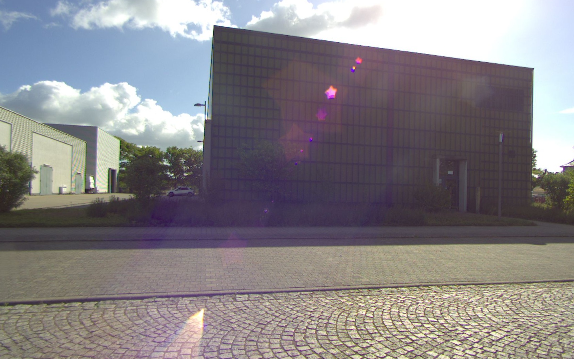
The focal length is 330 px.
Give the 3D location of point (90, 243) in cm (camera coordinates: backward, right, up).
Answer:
(-728, -438, -135)

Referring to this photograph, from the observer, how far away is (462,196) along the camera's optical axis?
22880 mm

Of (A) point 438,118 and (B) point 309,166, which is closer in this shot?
(B) point 309,166

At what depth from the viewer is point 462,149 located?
922 inches

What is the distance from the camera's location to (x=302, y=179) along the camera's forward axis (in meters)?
20.4

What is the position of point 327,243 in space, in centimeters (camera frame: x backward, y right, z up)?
(-826, 99, -152)

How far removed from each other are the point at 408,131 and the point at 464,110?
453 cm

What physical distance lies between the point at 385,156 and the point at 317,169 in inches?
249

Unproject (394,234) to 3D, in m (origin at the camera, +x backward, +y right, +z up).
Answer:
(-10.14, 3.26, -1.59)

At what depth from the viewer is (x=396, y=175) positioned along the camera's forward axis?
22.0 metres

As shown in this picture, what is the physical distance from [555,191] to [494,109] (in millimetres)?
6599

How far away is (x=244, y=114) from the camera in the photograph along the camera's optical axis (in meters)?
19.5

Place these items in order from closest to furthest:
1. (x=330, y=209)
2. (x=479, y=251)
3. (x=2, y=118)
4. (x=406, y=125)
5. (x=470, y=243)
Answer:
(x=479, y=251)
(x=470, y=243)
(x=330, y=209)
(x=406, y=125)
(x=2, y=118)

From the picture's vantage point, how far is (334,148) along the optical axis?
21.0m

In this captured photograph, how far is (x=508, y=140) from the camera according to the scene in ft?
80.2

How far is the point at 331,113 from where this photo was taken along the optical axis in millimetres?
20943

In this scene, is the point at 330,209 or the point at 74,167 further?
the point at 74,167

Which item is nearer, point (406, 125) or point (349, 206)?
point (349, 206)

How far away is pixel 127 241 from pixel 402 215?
10.7 metres

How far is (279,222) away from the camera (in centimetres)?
1214

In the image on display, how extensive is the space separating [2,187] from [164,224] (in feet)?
26.2

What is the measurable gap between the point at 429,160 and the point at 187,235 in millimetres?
18701

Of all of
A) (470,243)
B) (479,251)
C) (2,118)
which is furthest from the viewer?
(2,118)
